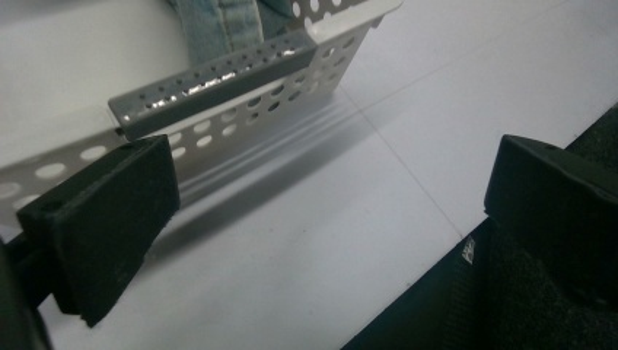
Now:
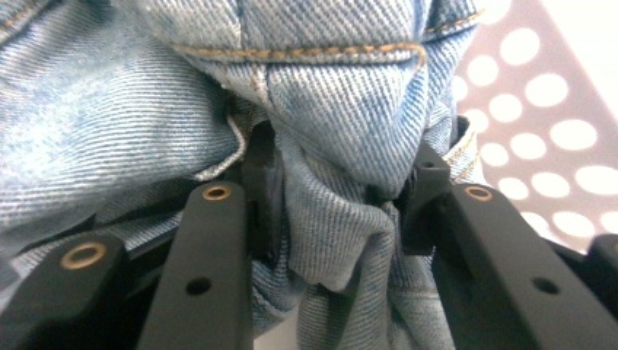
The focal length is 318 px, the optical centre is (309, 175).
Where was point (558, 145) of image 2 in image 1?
out of view
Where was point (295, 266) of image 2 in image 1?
out of view
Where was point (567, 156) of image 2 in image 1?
out of view
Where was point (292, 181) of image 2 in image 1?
out of view
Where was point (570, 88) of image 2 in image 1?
out of view
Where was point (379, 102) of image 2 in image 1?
out of view
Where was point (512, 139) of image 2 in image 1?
out of view
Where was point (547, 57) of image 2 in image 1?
out of view
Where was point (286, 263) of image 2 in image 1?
out of view
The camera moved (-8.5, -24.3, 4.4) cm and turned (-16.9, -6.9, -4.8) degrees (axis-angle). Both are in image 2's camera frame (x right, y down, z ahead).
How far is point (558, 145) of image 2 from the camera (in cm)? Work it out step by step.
Same point in image 1: out of view, so can't triangulate
Depth ≈ 16.4 cm
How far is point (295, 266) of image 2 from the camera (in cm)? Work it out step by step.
Same point in image 1: out of view, so can't triangulate
Depth ≈ 9.2 cm
